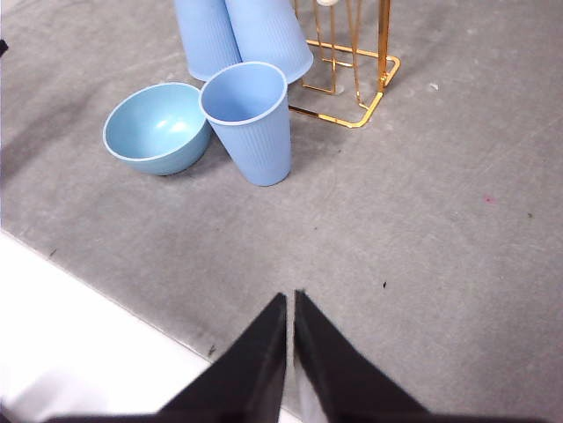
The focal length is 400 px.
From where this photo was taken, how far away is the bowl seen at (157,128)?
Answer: Depth: 0.488 m.
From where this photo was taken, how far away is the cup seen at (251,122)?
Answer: Depth: 0.335 m.
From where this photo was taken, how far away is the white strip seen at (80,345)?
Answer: Depth: 0.367 m.
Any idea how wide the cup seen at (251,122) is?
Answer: roughly 0.071 m
